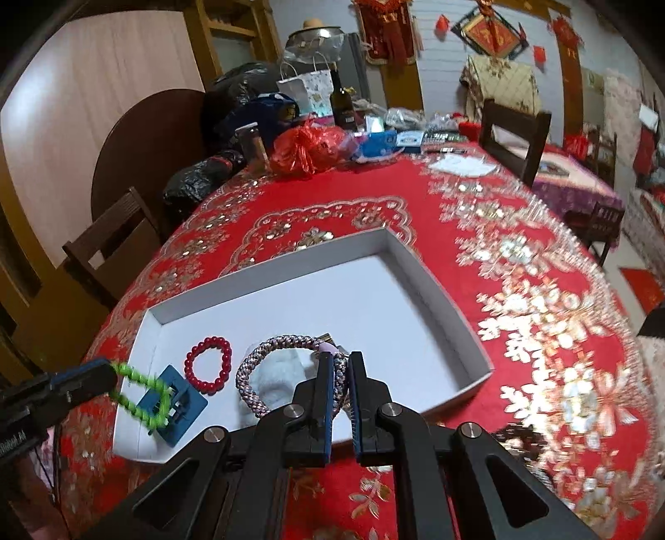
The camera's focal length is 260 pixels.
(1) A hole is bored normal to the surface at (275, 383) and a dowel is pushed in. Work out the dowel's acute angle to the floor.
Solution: about 88 degrees
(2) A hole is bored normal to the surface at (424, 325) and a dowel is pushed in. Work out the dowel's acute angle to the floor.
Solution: about 88 degrees
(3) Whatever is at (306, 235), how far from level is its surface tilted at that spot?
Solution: about 0 degrees
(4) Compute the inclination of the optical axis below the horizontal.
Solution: about 38 degrees
